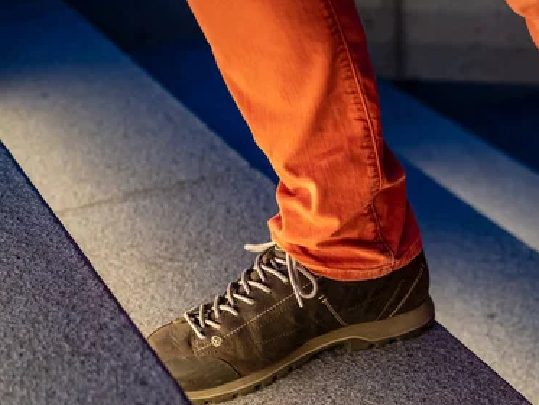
Q1. Along whichever side is longest, how long is the hiking boot at [285, 324]? No need to be exact. Use a full sentence.
A1. The longest side of the hiking boot at [285, 324] is approximately 0.3 m.

Q2. how far away is the boot sole at [321, 344] from the camera in this shot
No need to be exact. Use a full sentence.
A2. The boot sole at [321, 344] has a depth from the camera of 1.6 m.

